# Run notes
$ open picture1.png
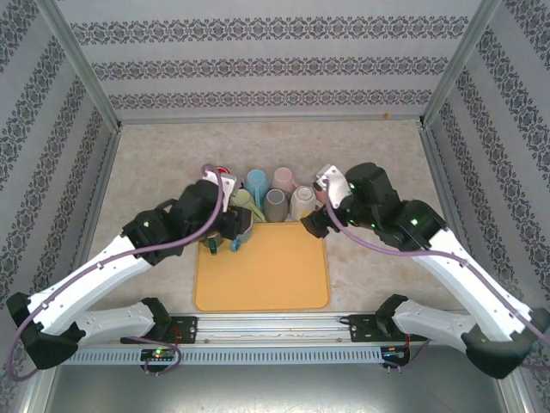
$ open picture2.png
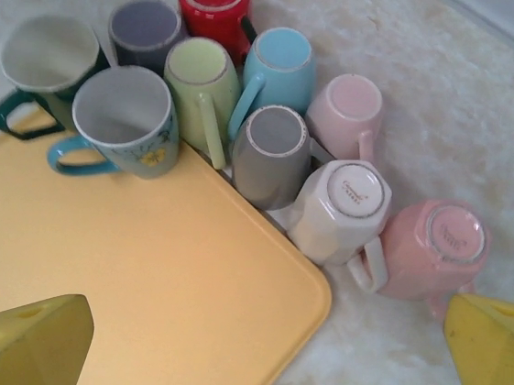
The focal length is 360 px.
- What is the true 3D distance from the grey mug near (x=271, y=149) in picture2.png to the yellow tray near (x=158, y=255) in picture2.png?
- Around 16.0cm, point to point.
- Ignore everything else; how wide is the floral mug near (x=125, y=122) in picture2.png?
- Best guess: 8.5cm.
